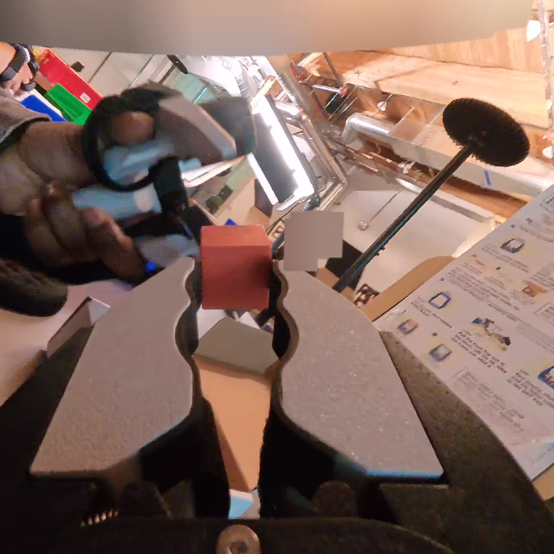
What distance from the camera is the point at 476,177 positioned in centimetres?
378.0

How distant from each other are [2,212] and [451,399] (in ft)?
0.826

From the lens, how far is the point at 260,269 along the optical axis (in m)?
0.135

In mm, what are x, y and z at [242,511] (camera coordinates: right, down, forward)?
(-23, 147, 232)

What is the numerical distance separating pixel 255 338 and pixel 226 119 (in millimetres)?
206

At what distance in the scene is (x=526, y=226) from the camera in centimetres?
67.7

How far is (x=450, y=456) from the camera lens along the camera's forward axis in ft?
0.226

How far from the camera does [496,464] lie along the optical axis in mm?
68

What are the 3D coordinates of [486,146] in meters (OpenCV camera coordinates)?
(0.920, -0.584, 1.842)

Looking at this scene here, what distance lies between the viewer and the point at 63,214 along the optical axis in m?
0.206

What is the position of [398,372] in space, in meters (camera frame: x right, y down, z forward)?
(0.026, 0.021, 0.085)

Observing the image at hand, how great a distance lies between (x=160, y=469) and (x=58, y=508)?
0.057 feet

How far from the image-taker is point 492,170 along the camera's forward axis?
3534 mm

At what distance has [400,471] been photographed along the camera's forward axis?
0.214ft

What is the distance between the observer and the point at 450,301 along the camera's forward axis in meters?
0.634

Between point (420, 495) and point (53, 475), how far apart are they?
59 millimetres
